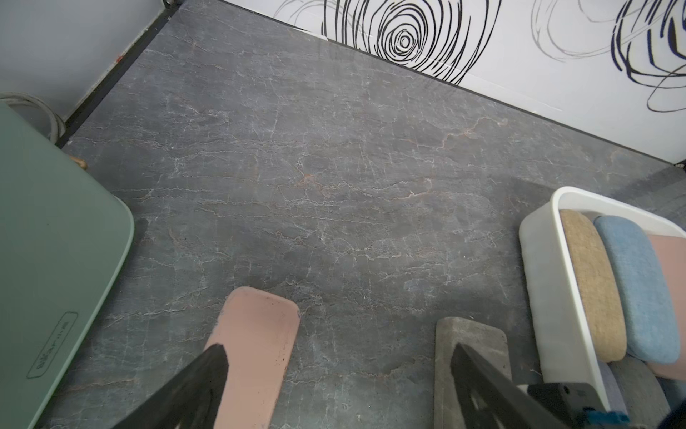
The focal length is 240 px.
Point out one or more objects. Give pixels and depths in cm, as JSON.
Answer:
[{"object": "grey case", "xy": [471, 338], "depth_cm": 25.6}, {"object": "white storage box", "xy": [538, 260], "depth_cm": 30.3}, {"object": "pink case", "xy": [255, 345], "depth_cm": 20.3}]

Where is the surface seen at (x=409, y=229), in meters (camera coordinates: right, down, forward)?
(0.091, 0.016, 0.319)

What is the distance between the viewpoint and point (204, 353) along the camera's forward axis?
84 millimetres

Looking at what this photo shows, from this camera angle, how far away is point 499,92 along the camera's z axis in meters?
0.52

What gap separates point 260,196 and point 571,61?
2.020 ft

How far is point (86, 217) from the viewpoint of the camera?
0.18 metres

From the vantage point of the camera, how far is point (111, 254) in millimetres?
203

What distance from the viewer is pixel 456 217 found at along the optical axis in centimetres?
34.6

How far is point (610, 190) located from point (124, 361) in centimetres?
76.7

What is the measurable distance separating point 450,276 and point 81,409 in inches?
14.44

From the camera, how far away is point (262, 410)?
0.19m

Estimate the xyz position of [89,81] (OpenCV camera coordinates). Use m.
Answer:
(-0.347, -0.175, 0.331)

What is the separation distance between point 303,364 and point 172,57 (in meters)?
0.42

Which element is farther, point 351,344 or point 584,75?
point 584,75

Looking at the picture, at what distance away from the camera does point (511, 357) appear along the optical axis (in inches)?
11.06

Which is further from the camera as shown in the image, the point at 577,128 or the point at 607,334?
the point at 577,128

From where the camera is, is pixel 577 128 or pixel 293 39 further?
pixel 577 128

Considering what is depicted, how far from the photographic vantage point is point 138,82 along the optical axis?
0.31 m
